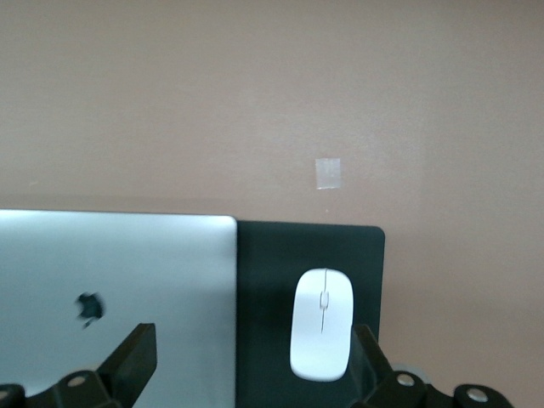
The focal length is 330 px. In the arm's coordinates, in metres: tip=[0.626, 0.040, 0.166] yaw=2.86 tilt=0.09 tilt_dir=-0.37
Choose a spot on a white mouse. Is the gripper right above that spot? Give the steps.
White mouse: pixel (324, 295)
Going straight down, the gripper lands at: (280, 254)
Error right in the picture ≈ 0.043 m
Error up in the picture ≈ -0.038 m
Picture right, in the arm's axes = (cos(yaw), sin(yaw)) = (cos(2.86), sin(2.86)) = (-0.961, 0.278)
Picture up, in the arm's axes = (-sin(yaw), cos(yaw)) = (-0.278, -0.961)
Move = error right × picture right + error up × picture up = 0.043 × (-0.961, 0.278) + (-0.038) × (-0.278, -0.961) = (-0.031, 0.048) m
Goal = tip + move = (0.626, 0.040) + (-0.031, 0.048) = (0.595, 0.088) m
Length of the move = √((-0.031)² + 0.048²) = 0.057 m
Lined up (within 0.02 m)? 0.057 ≥ 0.02, so no
